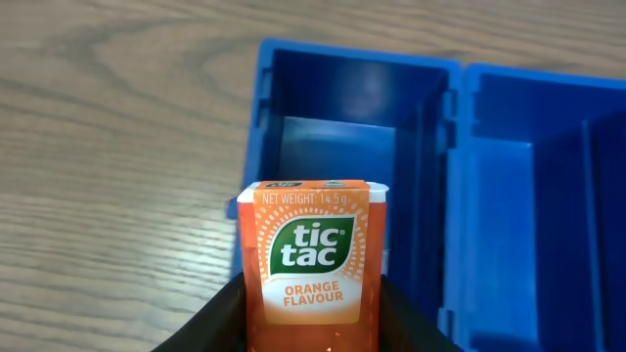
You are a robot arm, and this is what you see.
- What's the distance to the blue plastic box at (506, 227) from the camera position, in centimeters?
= 21.8
